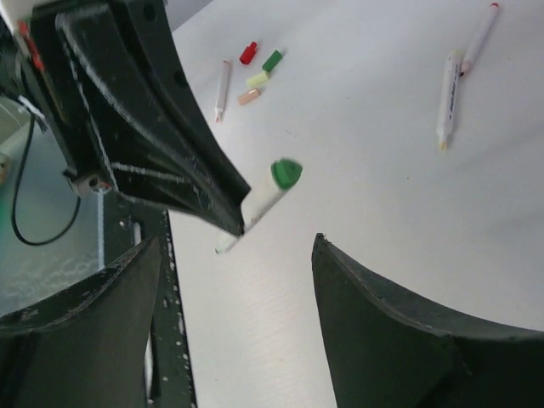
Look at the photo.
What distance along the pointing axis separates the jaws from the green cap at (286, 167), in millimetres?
22 mm
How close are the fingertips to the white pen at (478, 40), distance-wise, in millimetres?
363 mm
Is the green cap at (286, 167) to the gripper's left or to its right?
right
